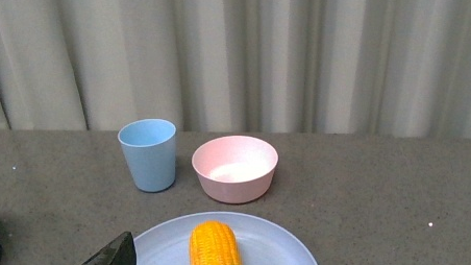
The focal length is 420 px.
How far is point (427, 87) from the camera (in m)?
0.689
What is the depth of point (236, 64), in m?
0.691
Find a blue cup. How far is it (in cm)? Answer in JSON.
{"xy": [148, 151], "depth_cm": 53.8}
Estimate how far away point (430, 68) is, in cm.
67.2
